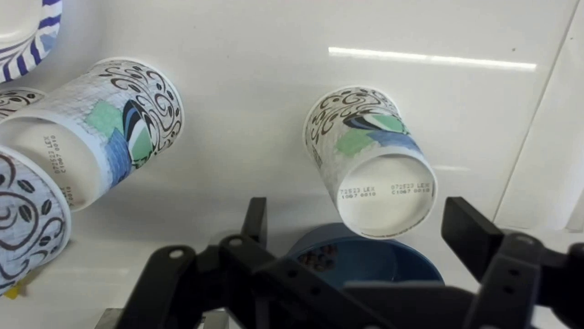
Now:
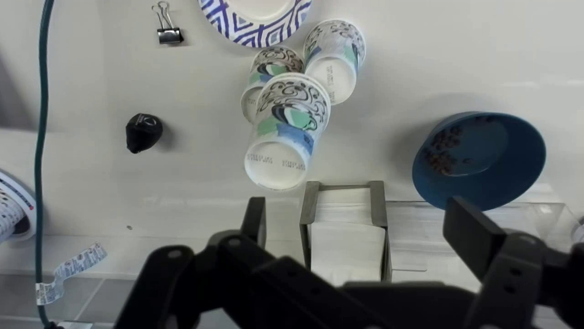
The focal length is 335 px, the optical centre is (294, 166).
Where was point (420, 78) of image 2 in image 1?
[272, 169]
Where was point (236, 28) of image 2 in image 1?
out of view
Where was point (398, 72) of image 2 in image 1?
[240, 156]
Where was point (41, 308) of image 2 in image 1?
out of view
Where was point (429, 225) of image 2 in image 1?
out of view
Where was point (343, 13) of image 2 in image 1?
[142, 52]
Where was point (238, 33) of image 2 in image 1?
out of view
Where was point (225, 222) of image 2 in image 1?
out of view
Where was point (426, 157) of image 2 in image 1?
hidden
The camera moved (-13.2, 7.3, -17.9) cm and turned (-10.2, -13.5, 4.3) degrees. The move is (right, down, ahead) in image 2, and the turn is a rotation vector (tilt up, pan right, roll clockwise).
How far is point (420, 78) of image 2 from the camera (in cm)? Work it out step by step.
In image 1: (272, 169)
Lens distortion: small
With the camera's turn undone = (272, 169) rotated by (10.2, 13.5, -4.3) degrees = (350, 107)
Disparity in x = 350 - 420 = -70 px
Pixels from centre = 350 - 294 = 56 px
Depth = (focal length * move right - pixels from centre * move ahead) / disparity = (335 * (-13.2) - 56 * (-17.9)) / (-70) = (-4422 - (-1002.4)) / (-70) = -3419.6 / (-70) = 48.9 cm
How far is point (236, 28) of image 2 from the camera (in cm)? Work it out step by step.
In image 1: out of view, so can't triangulate
Depth ≈ 45.3 cm
